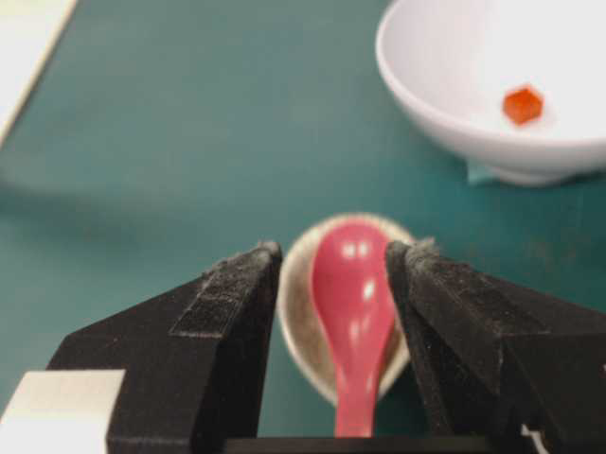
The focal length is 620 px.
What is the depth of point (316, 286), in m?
0.256
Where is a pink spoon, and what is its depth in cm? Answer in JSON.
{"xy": [350, 288], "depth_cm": 25.0}
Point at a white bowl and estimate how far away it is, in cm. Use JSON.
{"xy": [451, 57], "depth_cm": 33.4}
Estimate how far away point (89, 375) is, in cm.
8.4
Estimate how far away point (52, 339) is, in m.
0.296
